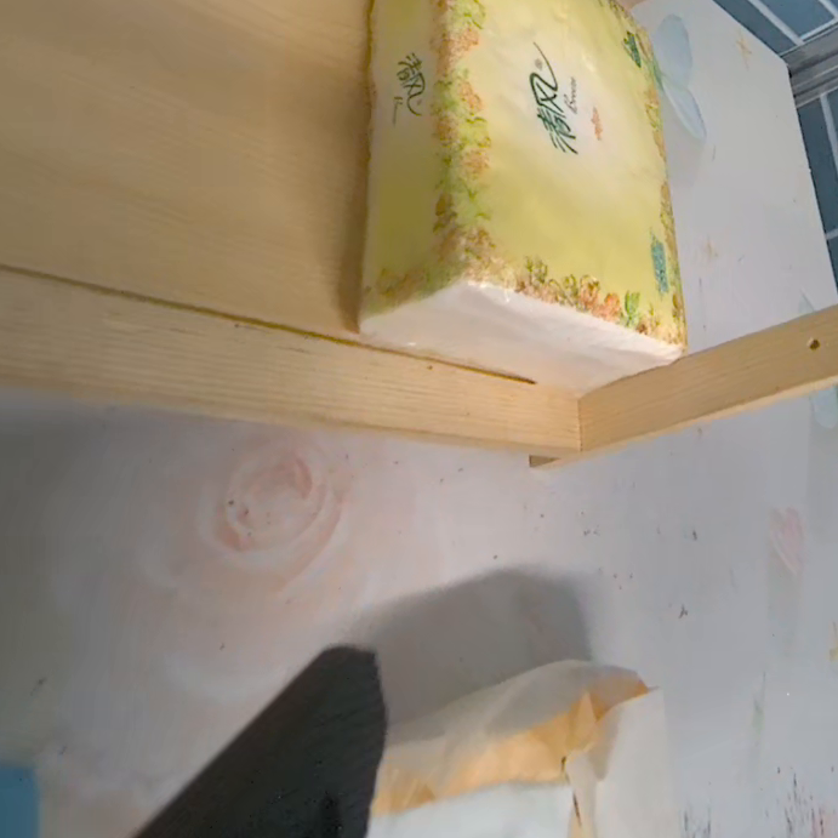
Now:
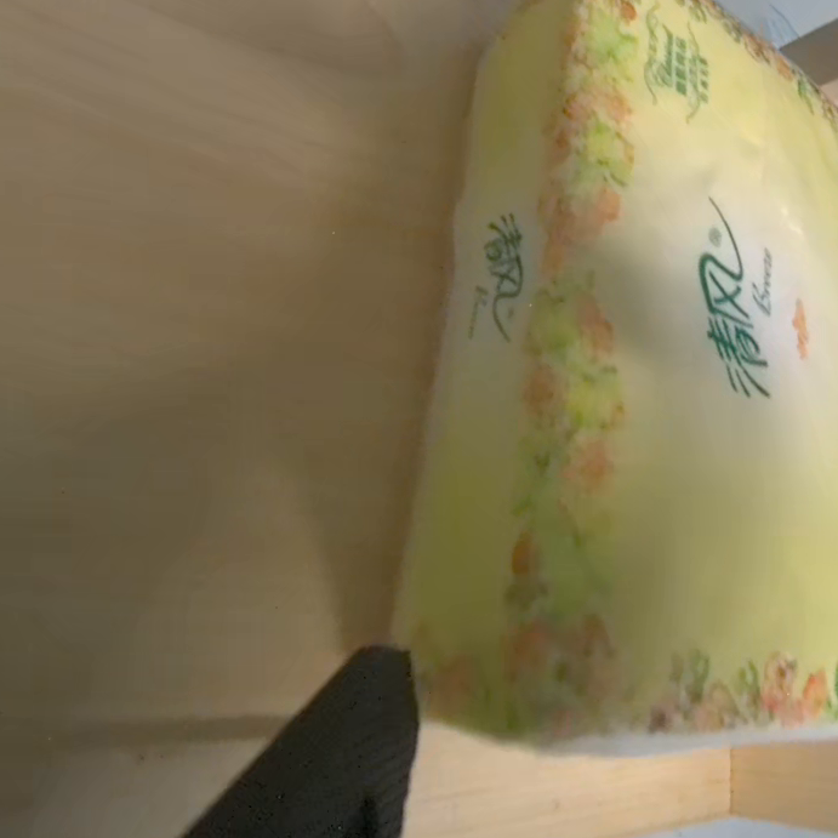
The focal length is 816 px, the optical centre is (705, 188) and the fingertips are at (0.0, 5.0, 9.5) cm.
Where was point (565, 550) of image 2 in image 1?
[464, 198]
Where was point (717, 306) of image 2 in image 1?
[542, 102]
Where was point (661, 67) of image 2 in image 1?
out of view
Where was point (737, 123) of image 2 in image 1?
[550, 2]
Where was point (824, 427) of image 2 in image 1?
[615, 179]
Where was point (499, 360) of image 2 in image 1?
[414, 126]
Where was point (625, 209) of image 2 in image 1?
[482, 40]
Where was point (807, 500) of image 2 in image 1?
[603, 211]
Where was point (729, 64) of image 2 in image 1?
out of view
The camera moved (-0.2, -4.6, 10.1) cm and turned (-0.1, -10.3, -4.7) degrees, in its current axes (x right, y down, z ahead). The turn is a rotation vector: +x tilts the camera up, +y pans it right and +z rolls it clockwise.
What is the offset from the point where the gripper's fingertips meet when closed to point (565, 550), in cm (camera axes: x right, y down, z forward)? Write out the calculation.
Match in image 1: (464, 198)
Lens distortion: small
With the camera's turn undone = (464, 198) rotated by (0.1, 10.3, 4.7) degrees = (617, 183)
Parallax in y = 183 - 550 = -367 px
Pixels from centre = 183 - 188 = -5 px
Depth = (focal length · move down - pixels from centre · move ahead) / parallax = (816 · (-4.6) - (-5) · 10.1) / (-367) = (-3753.6 - (-50.5)) / (-367) = -3703.1 / (-367) = 10.1 cm
Right of the camera ≈ -1.7 cm
Down from the camera ≈ 4.2 cm
Offset = (right, down, depth) - fingertips = (-1.7, 4.2, 10.1) - (0.0, 5.0, 9.5) = (-1.7, -0.8, 0.6) cm
Would closing now pinch that exact spot? maybe
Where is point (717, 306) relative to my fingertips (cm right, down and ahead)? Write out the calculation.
Match in image 1: (542, 102)
Lens distortion: small, but non-square pixels can throw off triangulation
Depth ≈ 13.6 cm
Right of the camera ≈ 0.2 cm
Down from the camera ≈ 1.8 cm
Offset = (right, down, depth) - fingertips = (0.2, 1.8, 13.6) - (0.0, 5.0, 9.5) = (0.2, -3.2, 4.1) cm
Would closing now pinch that exact spot? no
